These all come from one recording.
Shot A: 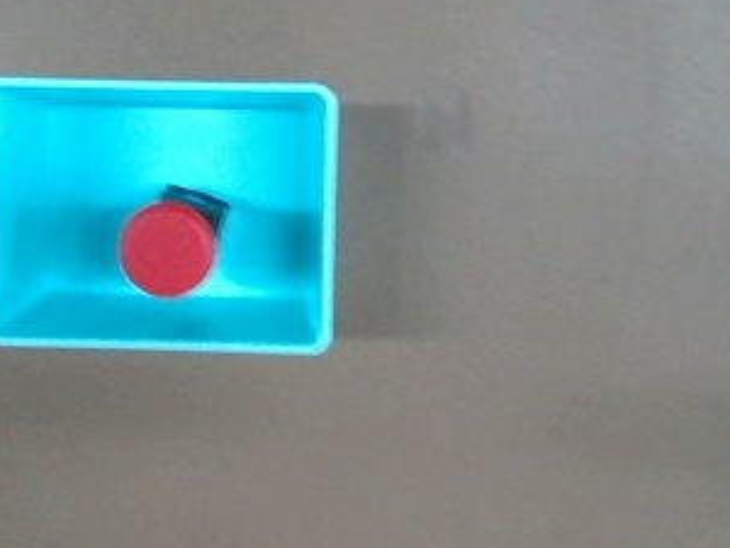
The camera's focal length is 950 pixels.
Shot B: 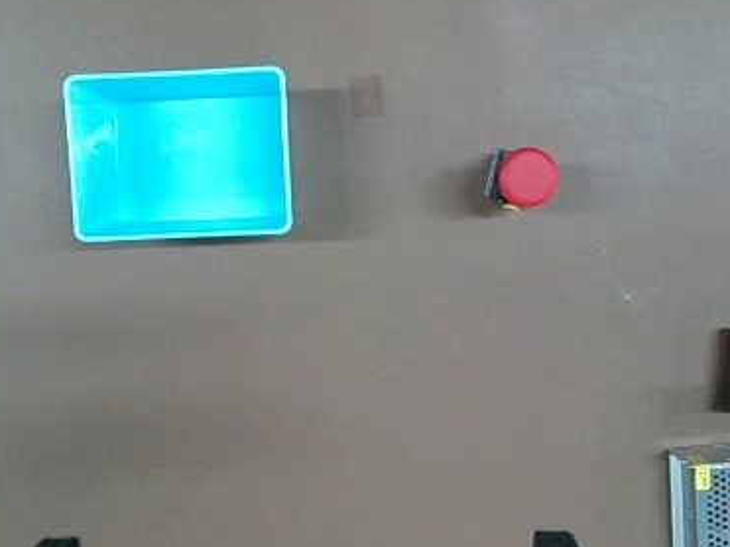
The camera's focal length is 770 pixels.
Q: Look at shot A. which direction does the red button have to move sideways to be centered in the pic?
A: Right.
